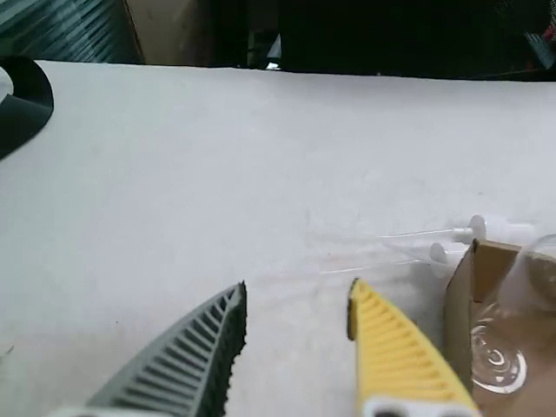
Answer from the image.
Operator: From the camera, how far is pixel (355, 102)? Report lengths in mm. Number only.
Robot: 393
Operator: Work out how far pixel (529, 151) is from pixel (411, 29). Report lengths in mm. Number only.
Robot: 246
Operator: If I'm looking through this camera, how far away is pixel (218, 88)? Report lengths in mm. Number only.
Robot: 416
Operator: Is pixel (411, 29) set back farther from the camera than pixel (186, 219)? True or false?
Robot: true
